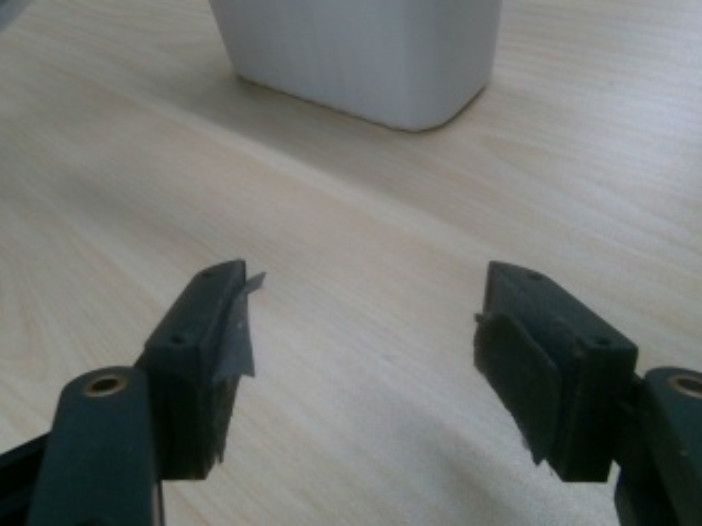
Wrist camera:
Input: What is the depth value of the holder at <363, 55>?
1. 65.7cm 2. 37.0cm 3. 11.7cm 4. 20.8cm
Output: 4
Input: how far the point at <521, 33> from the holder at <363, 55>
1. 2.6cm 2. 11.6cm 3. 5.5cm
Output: 2
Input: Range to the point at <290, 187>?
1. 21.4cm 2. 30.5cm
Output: 1
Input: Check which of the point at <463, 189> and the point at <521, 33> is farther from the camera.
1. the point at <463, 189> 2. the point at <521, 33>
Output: 2
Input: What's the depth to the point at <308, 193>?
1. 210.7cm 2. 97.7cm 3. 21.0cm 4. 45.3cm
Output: 3
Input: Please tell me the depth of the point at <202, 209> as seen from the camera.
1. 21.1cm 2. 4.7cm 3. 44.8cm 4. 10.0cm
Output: 1
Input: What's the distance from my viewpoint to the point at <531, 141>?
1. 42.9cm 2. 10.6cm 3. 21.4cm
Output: 3
